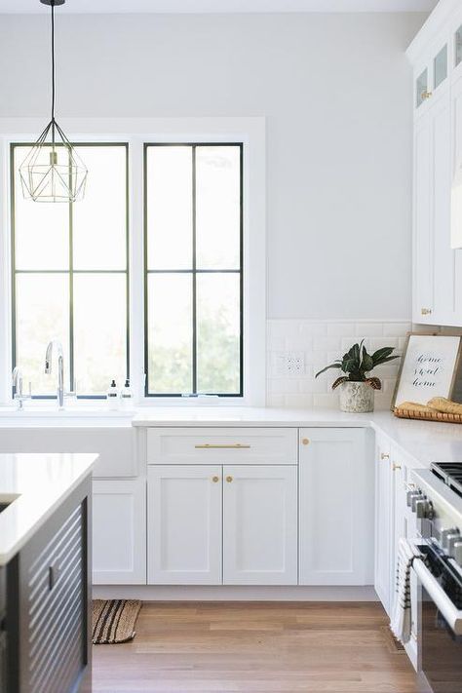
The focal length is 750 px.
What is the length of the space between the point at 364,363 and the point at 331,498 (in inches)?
29.2

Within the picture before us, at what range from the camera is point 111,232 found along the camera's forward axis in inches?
174

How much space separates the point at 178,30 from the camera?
165 inches

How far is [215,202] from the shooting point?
4.40 m

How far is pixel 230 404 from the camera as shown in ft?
14.2

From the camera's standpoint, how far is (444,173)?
352cm

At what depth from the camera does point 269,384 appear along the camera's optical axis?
4246mm

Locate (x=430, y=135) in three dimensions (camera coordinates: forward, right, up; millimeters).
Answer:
(3768, 999, 1055)

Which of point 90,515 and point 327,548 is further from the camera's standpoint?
point 327,548

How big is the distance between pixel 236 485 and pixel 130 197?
1749mm

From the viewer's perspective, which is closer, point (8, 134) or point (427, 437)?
point (427, 437)

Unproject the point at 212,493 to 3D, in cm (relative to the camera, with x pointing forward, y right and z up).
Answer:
(371, -9, -73)

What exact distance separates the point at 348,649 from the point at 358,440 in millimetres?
962

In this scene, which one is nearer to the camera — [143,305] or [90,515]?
[90,515]

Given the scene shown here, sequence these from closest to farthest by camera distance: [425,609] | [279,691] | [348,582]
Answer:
[425,609] → [279,691] → [348,582]

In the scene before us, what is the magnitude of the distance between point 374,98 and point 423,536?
2.63 meters

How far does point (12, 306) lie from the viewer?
172 inches

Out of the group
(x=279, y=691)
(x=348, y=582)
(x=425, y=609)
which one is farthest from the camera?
(x=348, y=582)

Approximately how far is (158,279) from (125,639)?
2002 millimetres

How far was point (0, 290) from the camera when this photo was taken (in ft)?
14.1

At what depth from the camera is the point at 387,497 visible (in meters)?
3.37

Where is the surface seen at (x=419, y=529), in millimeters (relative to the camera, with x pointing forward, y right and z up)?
(2512, 630, -612)

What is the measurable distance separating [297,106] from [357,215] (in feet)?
2.28
